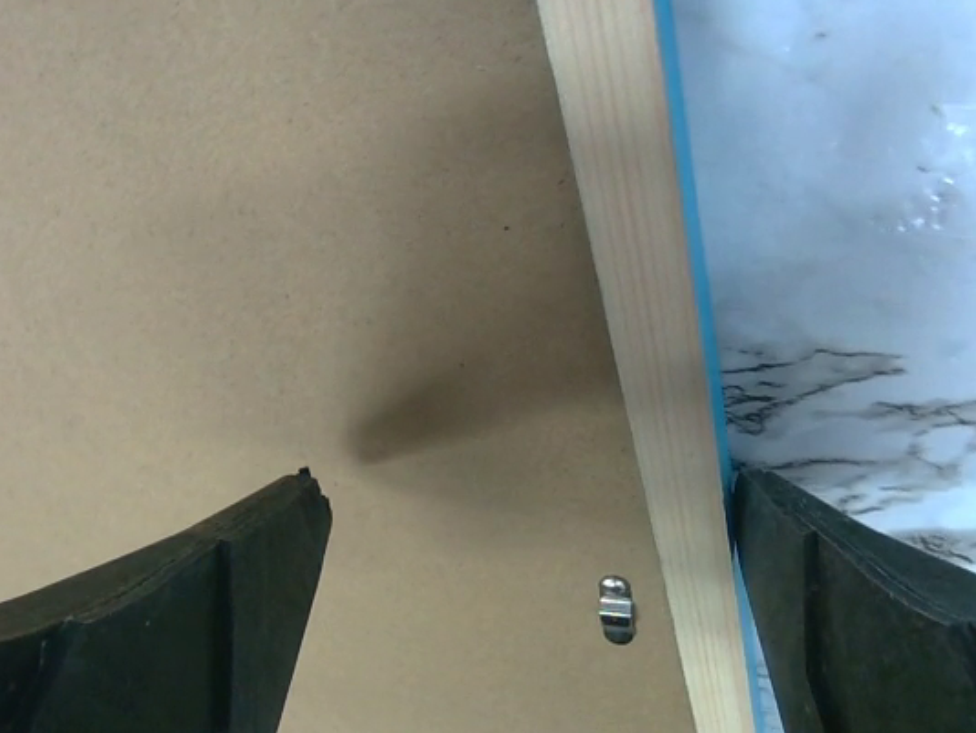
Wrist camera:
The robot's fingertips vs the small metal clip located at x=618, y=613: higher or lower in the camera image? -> Higher.
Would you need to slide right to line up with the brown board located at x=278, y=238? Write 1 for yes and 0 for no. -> 0
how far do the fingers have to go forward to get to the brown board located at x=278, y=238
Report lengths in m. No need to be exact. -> 0.03m.
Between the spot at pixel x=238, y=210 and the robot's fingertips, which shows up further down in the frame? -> The robot's fingertips.
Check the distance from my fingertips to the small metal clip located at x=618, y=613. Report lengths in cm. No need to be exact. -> 5cm.
